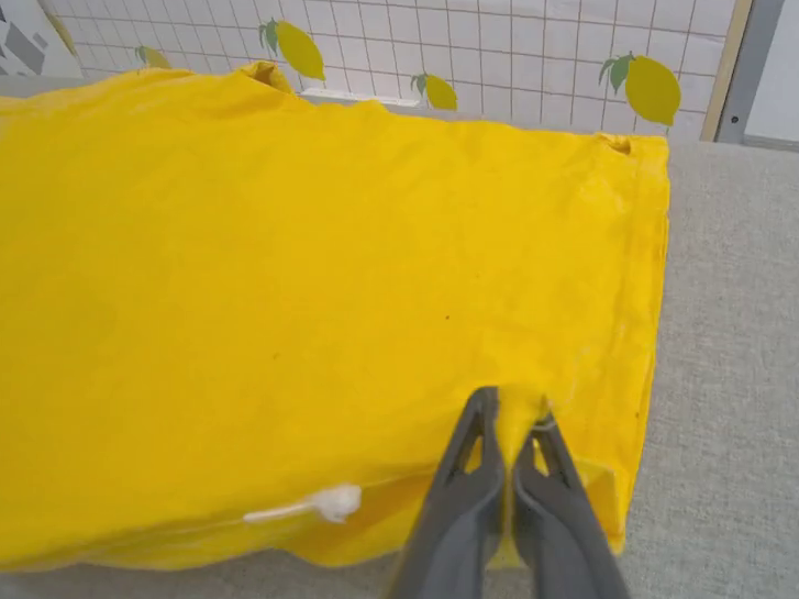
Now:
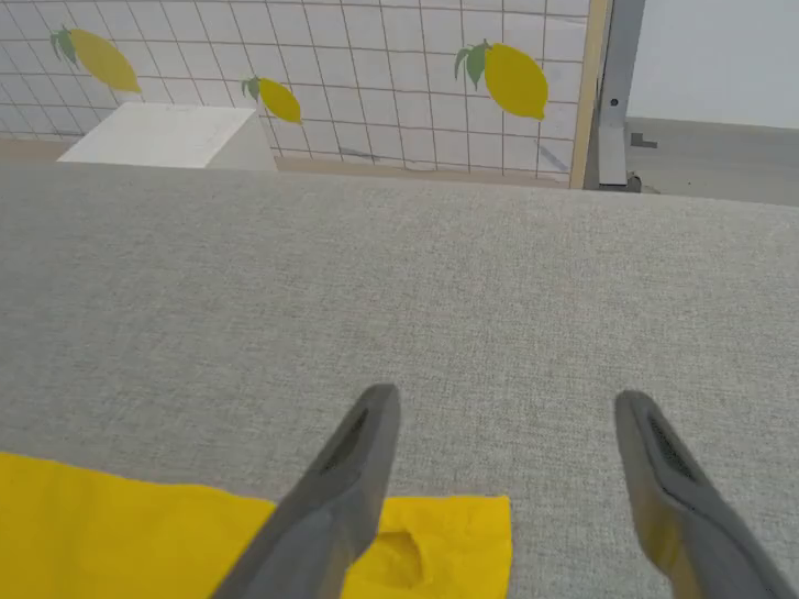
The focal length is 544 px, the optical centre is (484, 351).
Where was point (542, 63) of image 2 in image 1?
[679, 75]
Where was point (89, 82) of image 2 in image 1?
[282, 68]
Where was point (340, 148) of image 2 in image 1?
hidden
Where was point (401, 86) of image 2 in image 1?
[549, 88]
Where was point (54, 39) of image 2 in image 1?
[262, 28]
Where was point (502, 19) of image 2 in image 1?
[649, 34]
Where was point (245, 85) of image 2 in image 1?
[414, 79]
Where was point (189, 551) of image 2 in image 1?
[510, 283]
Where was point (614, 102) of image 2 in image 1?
[735, 120]
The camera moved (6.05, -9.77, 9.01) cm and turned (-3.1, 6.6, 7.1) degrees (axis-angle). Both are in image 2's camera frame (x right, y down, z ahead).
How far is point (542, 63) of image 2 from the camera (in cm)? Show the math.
In image 1: (679, 75)
Lens distortion: small
With the camera's turn undone = (679, 75) rotated by (3.1, -6.6, -7.1) degrees = (579, 28)
Parallax in x = 579 - 542 = 37 px
Pixels from centre = 579 - 484 = 95 px
Depth = (focal length × move right - pixels from centre × move ahead) / parallax = (544 × 6.05 - 95 × 9.01) / 37 = (3291.2 - 855.95) / 37 = 2435.25 / 37 = 65.8 cm
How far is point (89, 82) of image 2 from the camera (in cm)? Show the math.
In image 1: (282, 68)
Lens distortion: too large to triangulate
Depth by eye ≈ 78.6 cm
